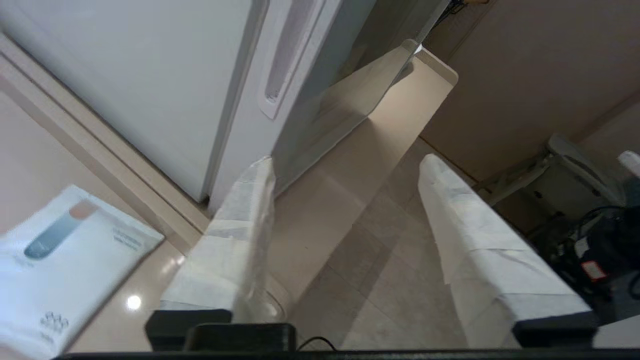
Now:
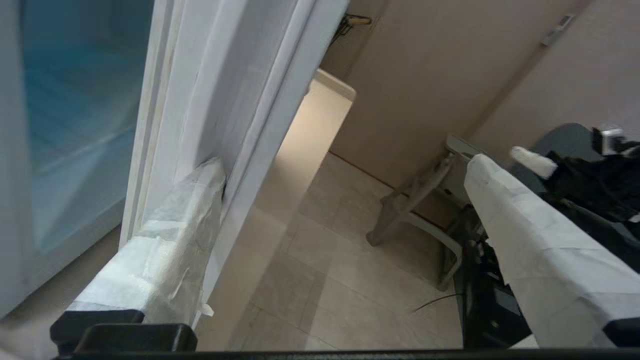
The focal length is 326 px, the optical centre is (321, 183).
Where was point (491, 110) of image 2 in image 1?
[614, 113]
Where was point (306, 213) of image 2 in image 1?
[383, 189]
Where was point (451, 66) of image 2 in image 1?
[573, 58]
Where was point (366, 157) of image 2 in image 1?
[453, 144]
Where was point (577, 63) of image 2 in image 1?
out of view
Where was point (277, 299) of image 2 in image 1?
[343, 261]
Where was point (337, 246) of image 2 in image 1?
[407, 226]
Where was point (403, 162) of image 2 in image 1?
[493, 156]
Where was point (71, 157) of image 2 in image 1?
hidden
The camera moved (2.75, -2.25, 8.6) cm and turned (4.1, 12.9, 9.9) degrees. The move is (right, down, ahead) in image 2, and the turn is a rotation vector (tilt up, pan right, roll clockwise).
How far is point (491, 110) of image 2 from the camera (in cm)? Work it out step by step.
Same point in image 1: (614, 113)
Lens distortion: small
With the camera's turn undone = (614, 113) rotated by (-4.1, -12.9, -9.9) degrees = (488, 110)
Parallax in x = 488 - 491 = -3 px, too small to triangulate
Depth ≈ 175.5 cm
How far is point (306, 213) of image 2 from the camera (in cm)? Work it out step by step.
Same point in image 1: (383, 189)
Lens distortion: small
With the camera's turn undone = (383, 189) rotated by (-4.1, -12.9, -9.9) degrees = (311, 208)
Parallax in x = 311 - 306 = 5 px, too small to triangulate
Depth ≈ 185.1 cm
